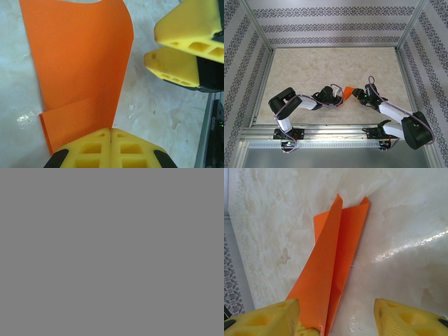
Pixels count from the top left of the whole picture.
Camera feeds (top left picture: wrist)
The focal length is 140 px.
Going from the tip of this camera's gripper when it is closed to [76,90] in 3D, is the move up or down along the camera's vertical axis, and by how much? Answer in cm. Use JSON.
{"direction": "up", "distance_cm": 3.0}

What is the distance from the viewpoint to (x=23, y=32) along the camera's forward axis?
11.0 centimetres

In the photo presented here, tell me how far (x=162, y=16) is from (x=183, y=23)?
0.863ft

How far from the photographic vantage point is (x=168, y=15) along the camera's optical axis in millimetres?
92

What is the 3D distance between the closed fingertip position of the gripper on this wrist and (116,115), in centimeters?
5.1

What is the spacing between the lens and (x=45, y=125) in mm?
100

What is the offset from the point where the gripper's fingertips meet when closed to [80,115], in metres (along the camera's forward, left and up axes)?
(0.023, 0.026, 0.008)

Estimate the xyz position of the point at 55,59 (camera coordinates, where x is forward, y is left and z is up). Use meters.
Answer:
(0.118, 0.047, 0.022)

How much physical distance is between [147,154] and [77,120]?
7.0 cm

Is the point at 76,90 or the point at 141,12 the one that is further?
the point at 141,12

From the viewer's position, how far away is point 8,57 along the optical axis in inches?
3.89

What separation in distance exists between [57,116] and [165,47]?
130 millimetres

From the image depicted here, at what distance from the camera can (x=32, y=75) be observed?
10.5 centimetres

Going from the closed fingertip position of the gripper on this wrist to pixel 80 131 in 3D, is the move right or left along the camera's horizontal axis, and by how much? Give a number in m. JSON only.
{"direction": "left", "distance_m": 0.025}

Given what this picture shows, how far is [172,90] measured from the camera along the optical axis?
0.771 ft

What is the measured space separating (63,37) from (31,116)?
0.07 m

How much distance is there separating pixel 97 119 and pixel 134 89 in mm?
71

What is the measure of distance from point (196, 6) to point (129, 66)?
108 millimetres

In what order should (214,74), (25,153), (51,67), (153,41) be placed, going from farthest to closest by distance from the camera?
(153,41) > (214,74) > (51,67) > (25,153)

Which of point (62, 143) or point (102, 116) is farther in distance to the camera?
point (102, 116)

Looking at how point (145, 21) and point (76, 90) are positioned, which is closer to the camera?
point (76, 90)

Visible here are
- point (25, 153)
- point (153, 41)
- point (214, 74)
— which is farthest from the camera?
point (153, 41)

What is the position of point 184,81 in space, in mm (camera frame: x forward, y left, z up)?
(145, -79, 4)

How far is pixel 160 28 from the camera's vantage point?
9.5 cm

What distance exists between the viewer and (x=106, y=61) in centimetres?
15.1

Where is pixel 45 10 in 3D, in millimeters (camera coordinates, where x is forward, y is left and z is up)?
(124, 59, 68)

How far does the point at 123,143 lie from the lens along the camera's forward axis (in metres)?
0.07
